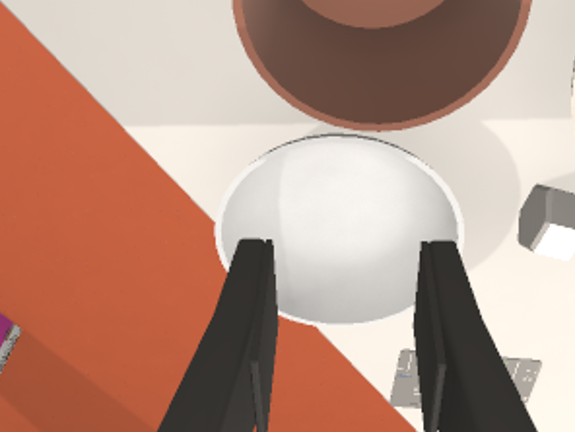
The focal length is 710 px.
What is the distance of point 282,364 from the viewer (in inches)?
59.94

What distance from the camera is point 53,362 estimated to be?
1571 millimetres

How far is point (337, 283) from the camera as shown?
1.234ft

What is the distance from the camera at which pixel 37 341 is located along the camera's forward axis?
5.022 ft

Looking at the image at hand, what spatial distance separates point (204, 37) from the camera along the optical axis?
0.308 meters

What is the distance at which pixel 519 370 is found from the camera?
42.6 cm
